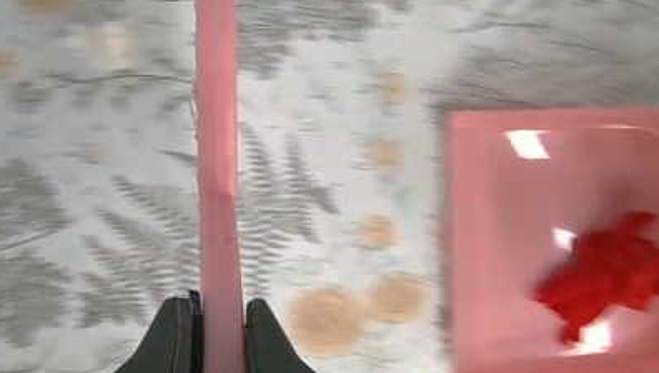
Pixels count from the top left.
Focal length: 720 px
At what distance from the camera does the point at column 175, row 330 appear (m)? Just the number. 0.115
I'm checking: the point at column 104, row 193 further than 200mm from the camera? Yes
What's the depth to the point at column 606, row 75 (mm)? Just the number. 399
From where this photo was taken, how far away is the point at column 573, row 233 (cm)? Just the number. 39.0
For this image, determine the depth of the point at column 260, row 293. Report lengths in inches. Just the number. 15.5
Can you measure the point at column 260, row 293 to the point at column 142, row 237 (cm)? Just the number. 7.2
